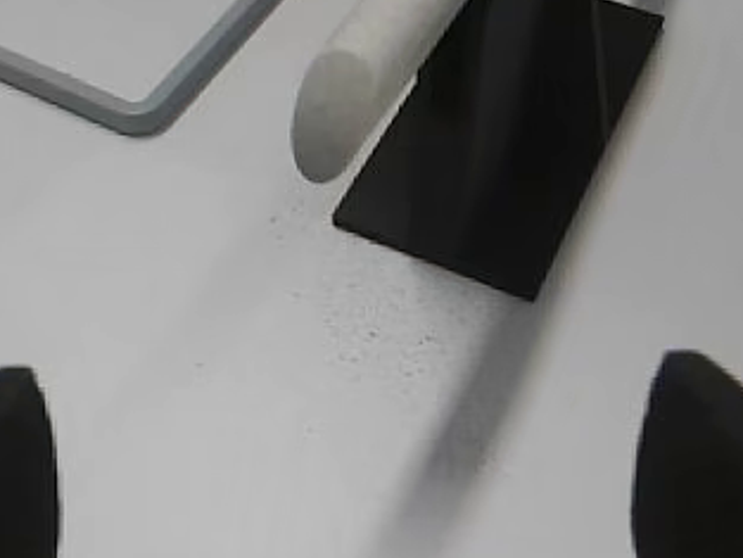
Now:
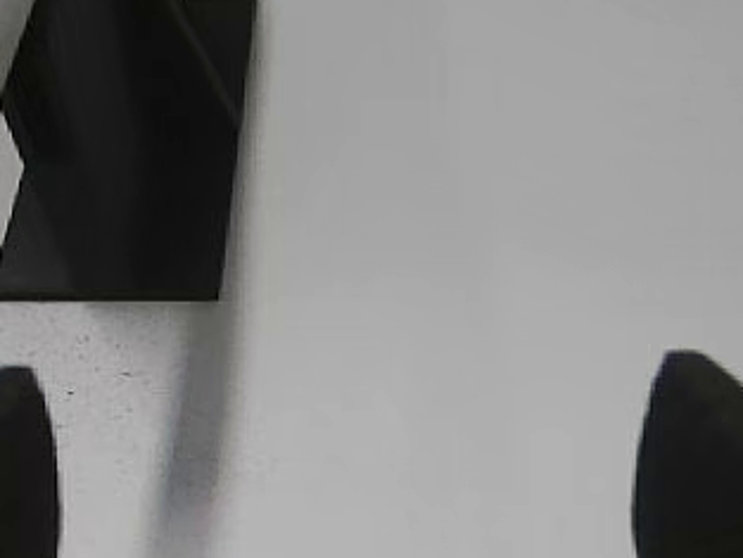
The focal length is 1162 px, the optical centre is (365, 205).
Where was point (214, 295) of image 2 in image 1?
[530, 295]
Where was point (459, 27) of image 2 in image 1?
out of view
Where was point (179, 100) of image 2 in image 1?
[560, 101]
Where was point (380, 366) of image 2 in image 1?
hidden
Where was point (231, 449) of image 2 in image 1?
[501, 446]
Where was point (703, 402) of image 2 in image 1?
on the gripper
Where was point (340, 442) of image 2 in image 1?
[608, 483]
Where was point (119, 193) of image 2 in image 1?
[482, 168]
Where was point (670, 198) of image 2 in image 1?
out of view
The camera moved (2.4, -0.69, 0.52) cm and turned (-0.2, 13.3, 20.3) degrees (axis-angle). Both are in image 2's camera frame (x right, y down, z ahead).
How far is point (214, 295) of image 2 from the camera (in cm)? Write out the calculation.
Same point in image 1: (530, 295)
Lens distortion: small
With the camera's turn undone = (530, 295) rotated by (0.2, -13.3, -20.3) degrees = (285, 275)
Shift in x = 285 - 214 = 71 px
Pixels from centre = 285 - 365 = -80 px
Depth = (focal length * move right - pixels from centre * move ahead) / shift = (1162 * 2.4 - (-80) * 0.52) / 71 = (2788.8 - (-41.6)) / 71 = 2830.4 / 71 = 39.9 cm
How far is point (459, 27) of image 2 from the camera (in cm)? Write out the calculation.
Same point in image 1: out of view, so can't triangulate
Depth by eye ~ 47.9 cm
